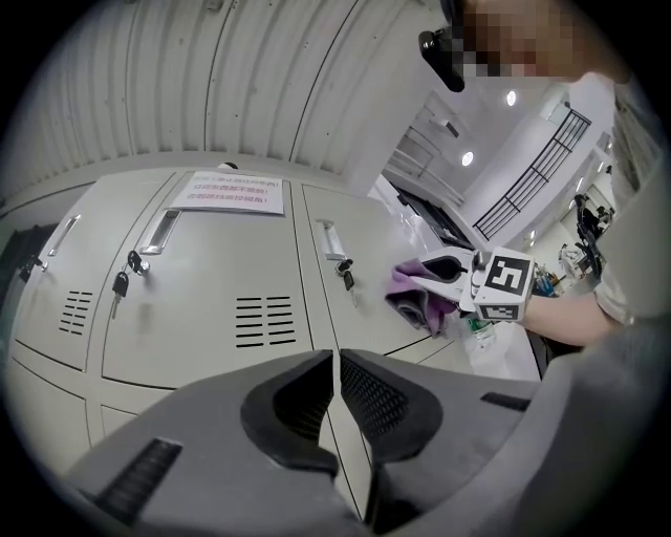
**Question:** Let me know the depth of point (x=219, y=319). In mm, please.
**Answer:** 153 mm.

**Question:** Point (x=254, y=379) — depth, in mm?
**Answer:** 62 mm.

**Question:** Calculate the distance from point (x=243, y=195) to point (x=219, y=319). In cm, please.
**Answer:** 24.9 cm.

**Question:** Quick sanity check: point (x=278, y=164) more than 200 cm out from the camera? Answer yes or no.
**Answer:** No.

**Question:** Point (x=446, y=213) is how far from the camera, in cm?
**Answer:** 432.8 cm.

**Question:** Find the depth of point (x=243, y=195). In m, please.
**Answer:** 0.280 m.

